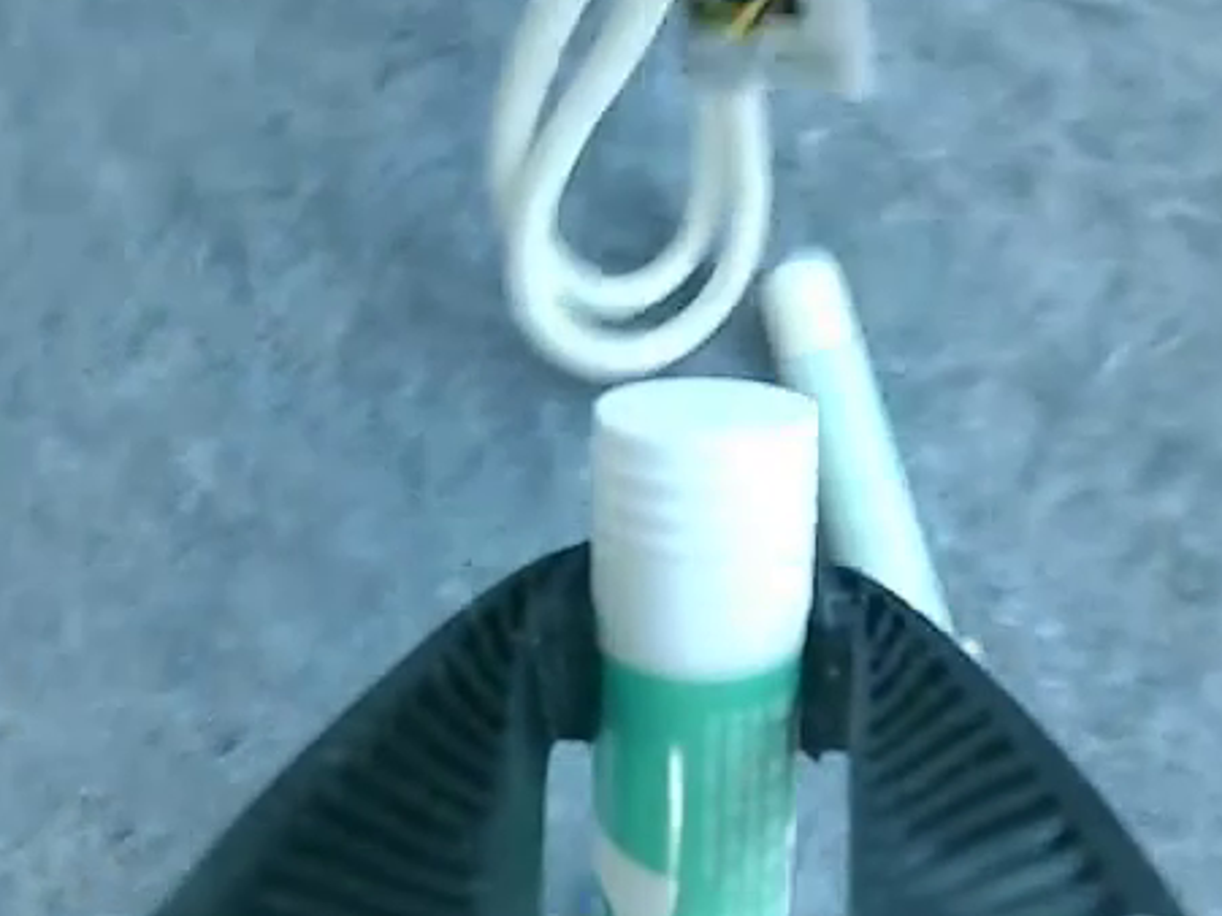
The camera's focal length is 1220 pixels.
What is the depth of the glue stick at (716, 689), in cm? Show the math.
Real span ~ 1.9 cm
Endpoints: (602, 689), (797, 689)
Apparent span = 797 - 602 = 195 px
Distance = focal length * real span / apparent span = 1220 * 1.9 / 195 = 11.9 cm
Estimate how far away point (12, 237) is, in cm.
18.9
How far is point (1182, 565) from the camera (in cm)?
18.3
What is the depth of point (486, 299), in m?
0.188
